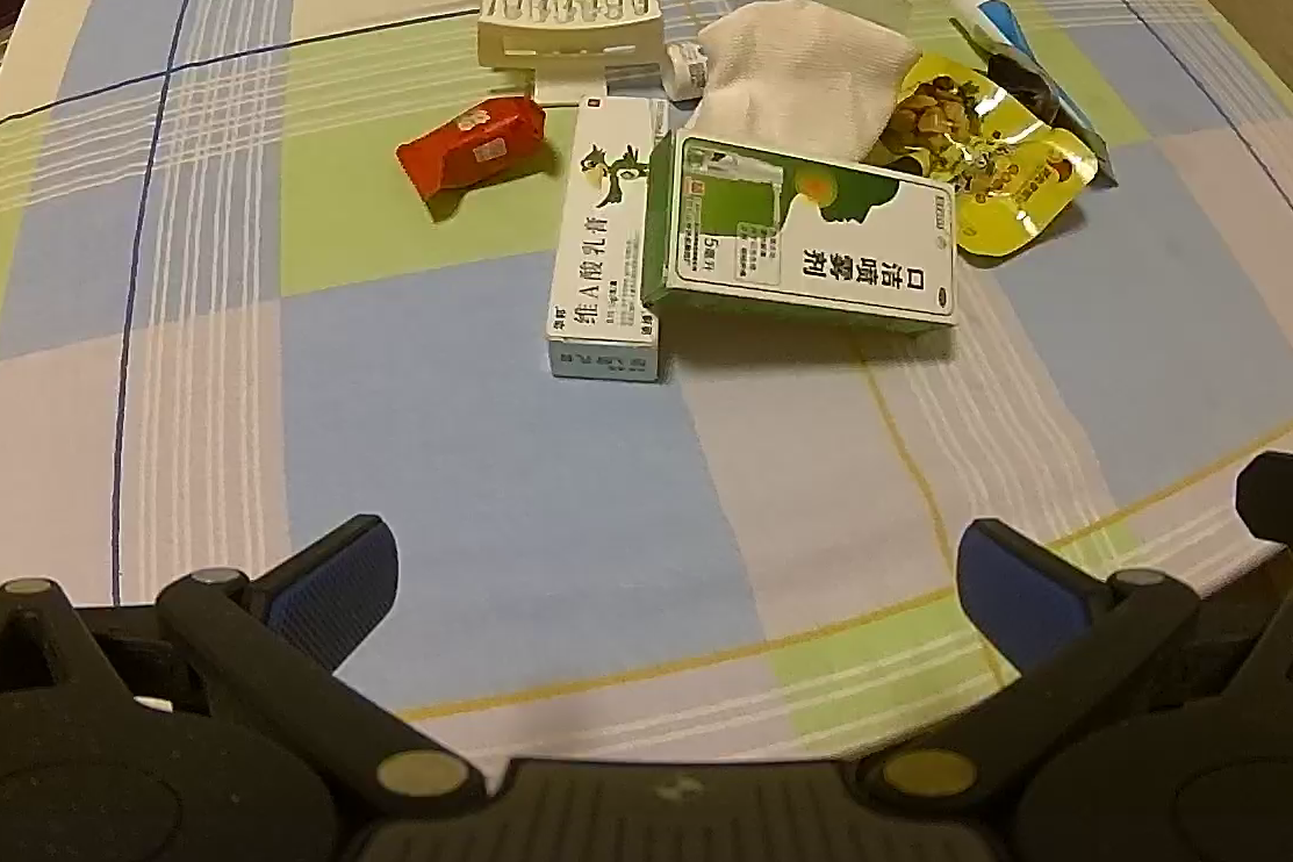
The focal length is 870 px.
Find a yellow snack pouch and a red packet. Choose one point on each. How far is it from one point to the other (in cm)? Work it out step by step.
Yellow snack pouch: at (955, 127), depth ≈ 37.1 cm
Red packet: at (497, 133), depth ≈ 34.8 cm
Offset in the image plane ≈ 20.0 cm
Depth offset = 37.1 − 34.8 = 2.3 cm
Total distance = √(offset in the image plane² + depth offset²) = √(20.0² + 2.3²) = 20.1 cm
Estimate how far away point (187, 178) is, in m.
0.36
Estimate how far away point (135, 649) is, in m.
0.08
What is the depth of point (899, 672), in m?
0.26
